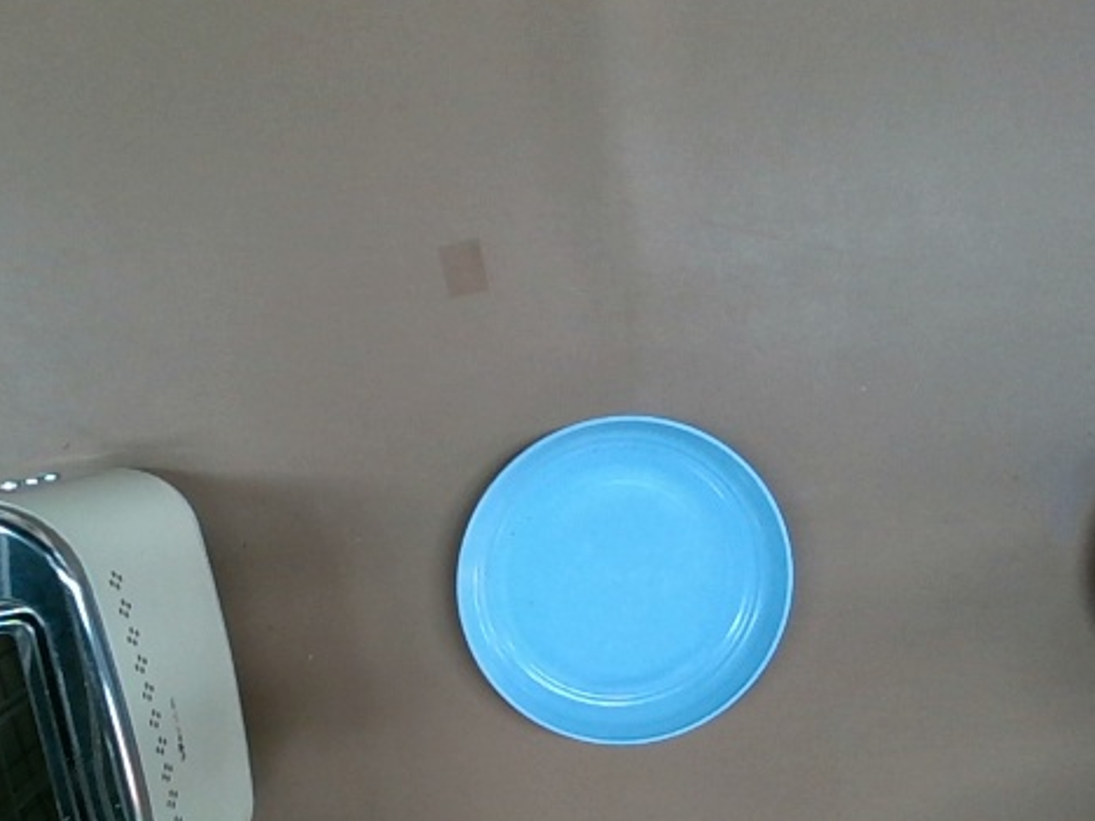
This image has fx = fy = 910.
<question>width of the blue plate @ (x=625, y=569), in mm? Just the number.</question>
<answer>199</answer>
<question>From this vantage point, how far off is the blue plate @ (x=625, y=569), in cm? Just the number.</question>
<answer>54.8</answer>
